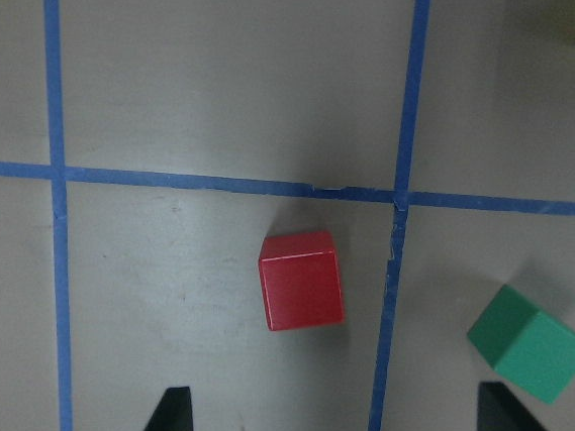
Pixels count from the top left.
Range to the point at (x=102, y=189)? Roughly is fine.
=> roughly 13 in
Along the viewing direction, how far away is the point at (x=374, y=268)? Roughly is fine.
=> roughly 13 in
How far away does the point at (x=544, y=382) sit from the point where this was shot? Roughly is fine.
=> roughly 12 in
